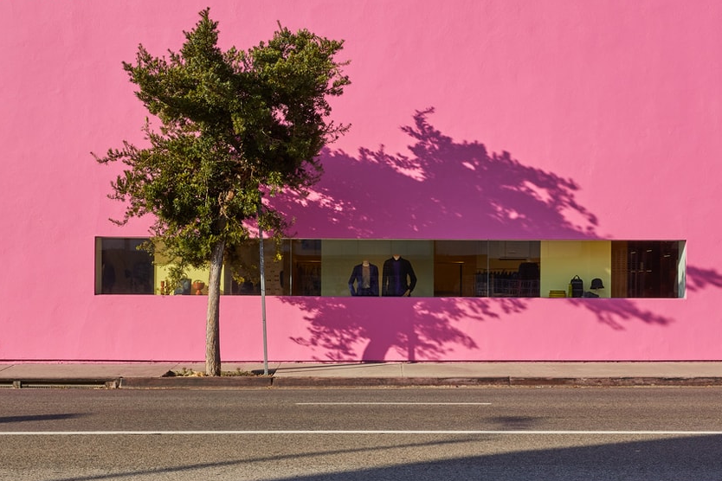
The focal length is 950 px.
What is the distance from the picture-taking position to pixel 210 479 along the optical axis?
7.86 meters

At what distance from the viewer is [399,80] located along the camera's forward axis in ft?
58.2

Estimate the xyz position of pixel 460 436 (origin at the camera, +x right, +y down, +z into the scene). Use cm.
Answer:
(103, 204, 988)

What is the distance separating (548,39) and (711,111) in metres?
3.33

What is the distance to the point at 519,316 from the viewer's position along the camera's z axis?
17743mm

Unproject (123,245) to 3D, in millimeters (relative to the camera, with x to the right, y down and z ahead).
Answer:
(-4487, 88, 18003)

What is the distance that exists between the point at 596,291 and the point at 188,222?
7797mm

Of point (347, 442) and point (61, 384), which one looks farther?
point (61, 384)

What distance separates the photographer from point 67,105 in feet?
58.5

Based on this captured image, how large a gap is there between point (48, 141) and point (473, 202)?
804 cm

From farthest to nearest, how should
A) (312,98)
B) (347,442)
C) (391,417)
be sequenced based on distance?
(312,98) → (391,417) → (347,442)

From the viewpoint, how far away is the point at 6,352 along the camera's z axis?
17.9 meters

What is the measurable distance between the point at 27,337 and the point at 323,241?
19.1 ft

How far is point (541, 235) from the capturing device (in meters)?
17.8

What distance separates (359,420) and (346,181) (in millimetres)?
7433

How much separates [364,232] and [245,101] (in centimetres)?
408

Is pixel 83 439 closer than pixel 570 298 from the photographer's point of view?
Yes

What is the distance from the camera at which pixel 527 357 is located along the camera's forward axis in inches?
699

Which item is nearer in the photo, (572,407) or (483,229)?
(572,407)

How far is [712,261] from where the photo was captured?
17698mm

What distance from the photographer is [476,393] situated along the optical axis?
14.3 metres

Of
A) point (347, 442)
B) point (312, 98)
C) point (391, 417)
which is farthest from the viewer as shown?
point (312, 98)

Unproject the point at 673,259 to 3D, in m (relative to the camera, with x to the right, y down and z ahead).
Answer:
(5.93, 0.37, 17.91)
